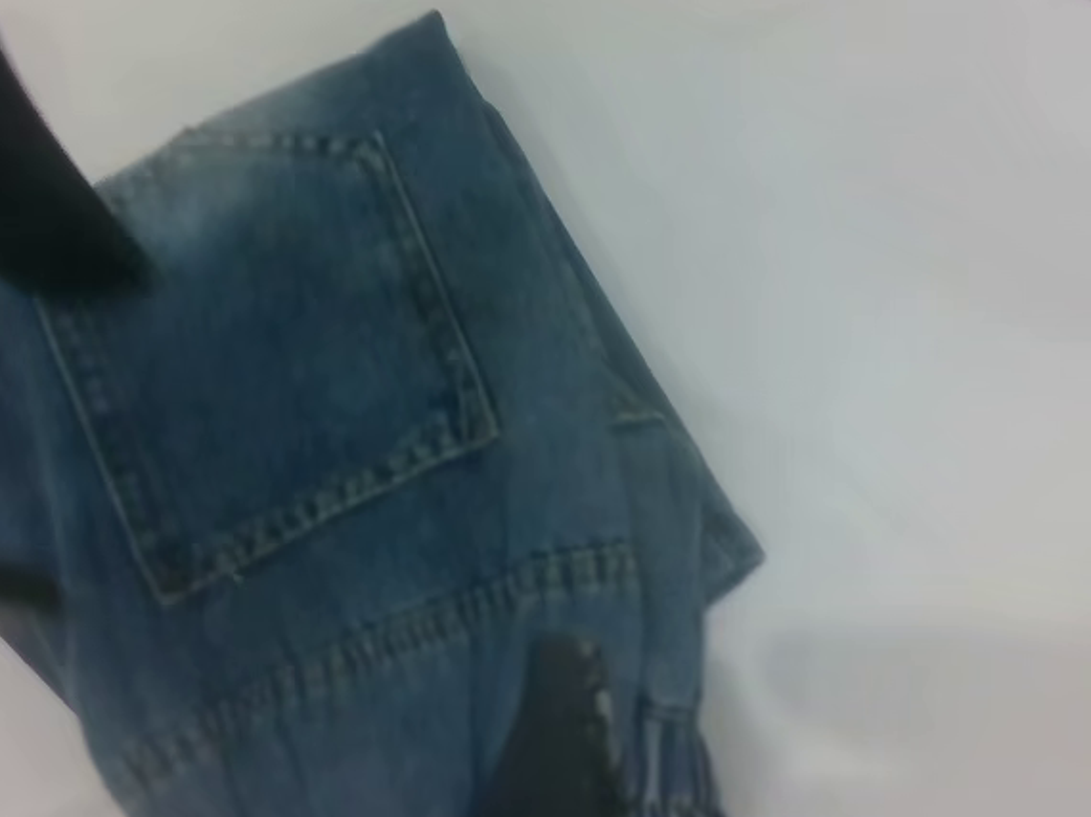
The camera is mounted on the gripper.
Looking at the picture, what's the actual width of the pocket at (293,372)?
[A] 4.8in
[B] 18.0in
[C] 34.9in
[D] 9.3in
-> [A]
